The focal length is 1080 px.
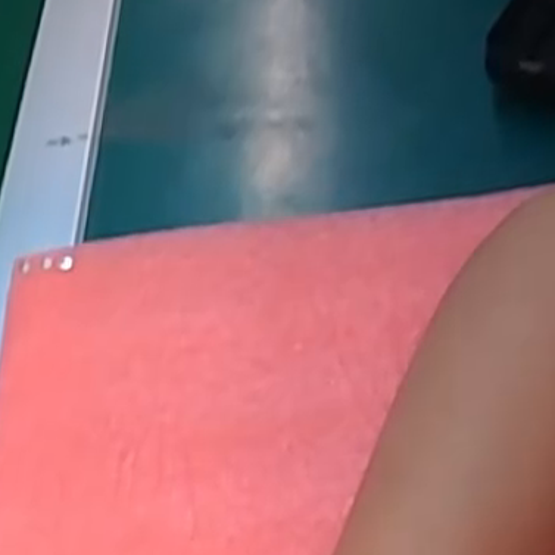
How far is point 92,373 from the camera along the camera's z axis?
0.391m

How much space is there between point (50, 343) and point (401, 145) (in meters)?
0.172

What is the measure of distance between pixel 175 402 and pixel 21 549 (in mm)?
70

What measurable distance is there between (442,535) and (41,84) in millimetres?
496

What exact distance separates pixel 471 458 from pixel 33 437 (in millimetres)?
157

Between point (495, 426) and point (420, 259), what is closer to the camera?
point (495, 426)

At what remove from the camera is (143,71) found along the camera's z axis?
0.501 metres

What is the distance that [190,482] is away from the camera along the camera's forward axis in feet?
1.181

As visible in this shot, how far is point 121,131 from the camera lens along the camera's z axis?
1.571ft

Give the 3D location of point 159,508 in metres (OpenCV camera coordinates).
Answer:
(-0.038, 0.074, 0.356)

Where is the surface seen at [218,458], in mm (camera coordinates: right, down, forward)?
(-20, 60, 364)

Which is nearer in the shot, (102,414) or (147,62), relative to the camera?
(102,414)

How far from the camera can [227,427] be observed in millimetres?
371

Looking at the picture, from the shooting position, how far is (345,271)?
1.346ft

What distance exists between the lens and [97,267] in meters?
0.419

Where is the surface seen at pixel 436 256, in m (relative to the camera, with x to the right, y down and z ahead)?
(0.060, -0.008, 0.410)

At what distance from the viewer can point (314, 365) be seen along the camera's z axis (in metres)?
0.384

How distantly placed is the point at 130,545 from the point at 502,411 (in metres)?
0.127

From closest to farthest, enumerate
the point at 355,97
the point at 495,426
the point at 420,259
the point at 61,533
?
1. the point at 495,426
2. the point at 61,533
3. the point at 420,259
4. the point at 355,97

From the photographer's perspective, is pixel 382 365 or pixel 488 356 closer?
pixel 488 356

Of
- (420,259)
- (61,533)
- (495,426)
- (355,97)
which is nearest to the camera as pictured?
(495,426)

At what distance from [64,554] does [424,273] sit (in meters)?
0.161

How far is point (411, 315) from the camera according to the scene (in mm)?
392
